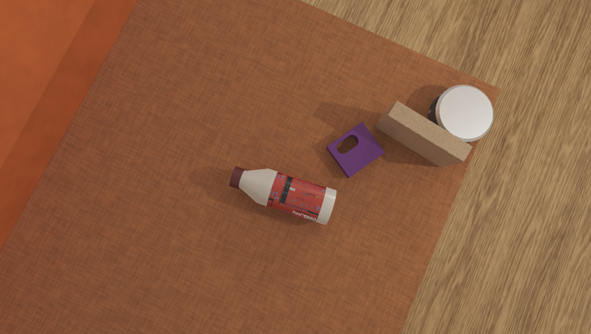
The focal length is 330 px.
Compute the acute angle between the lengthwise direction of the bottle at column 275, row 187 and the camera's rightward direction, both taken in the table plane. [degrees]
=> 18
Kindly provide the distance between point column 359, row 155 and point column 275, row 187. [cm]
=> 13
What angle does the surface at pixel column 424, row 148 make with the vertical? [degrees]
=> 0
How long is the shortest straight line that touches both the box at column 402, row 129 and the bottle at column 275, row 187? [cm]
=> 12
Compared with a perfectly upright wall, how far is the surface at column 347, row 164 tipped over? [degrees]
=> 90
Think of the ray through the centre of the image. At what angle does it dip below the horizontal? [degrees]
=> 84
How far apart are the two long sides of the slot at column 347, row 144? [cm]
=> 2
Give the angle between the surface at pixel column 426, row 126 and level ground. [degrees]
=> 0
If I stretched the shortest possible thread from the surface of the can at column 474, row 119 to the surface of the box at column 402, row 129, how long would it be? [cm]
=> 1
